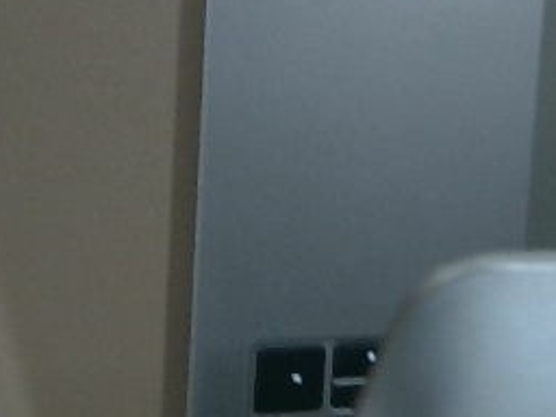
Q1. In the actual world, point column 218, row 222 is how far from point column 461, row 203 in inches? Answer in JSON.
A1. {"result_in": 2.3}

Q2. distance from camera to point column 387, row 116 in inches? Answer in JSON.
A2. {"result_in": 9.1}

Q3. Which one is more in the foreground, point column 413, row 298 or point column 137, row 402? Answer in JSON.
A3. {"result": "point column 413, row 298"}

